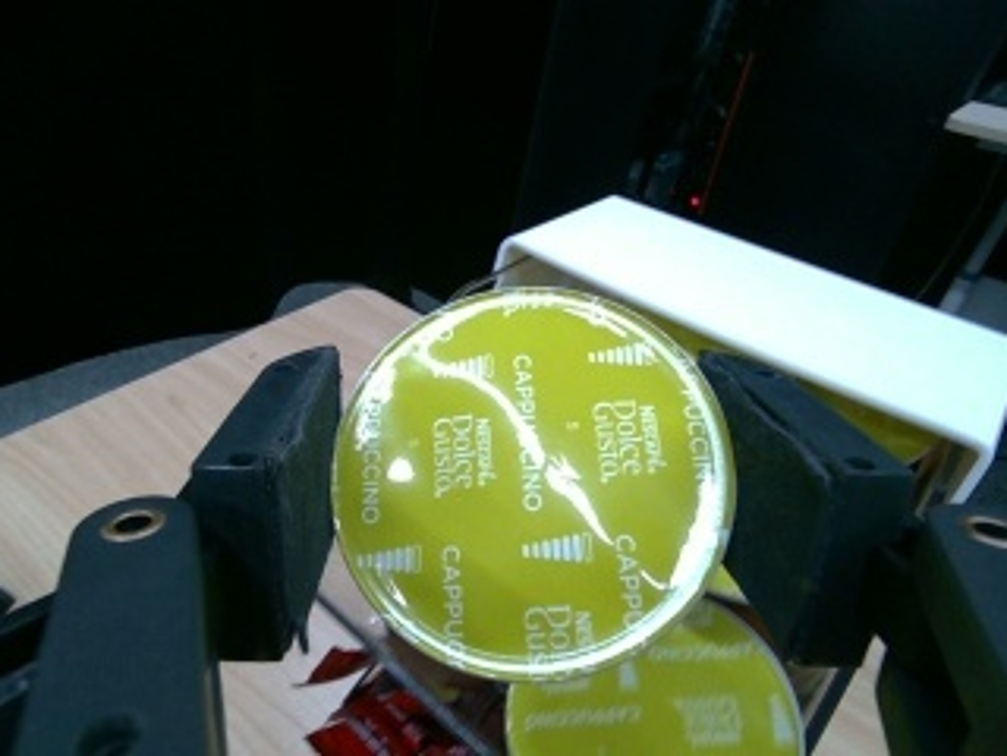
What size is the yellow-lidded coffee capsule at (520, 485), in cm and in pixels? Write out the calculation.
Real span ≈ 4.5 cm
Edge pixels: (335, 485), (731, 485)
Span in pixels = 731 − 335 = 396 px
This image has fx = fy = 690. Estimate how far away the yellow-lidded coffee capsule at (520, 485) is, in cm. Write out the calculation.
Depth = focal length × real span / span in pixels = 690 × 4.5 / 396 = 7.8 cm
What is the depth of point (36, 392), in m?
1.34
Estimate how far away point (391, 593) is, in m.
0.08
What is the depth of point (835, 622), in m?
0.07
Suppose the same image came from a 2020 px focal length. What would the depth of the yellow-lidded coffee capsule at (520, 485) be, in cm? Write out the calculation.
Depth = focal length × real span / span in pixels = 2020 × 4.5 / 396 = 23.0 cm
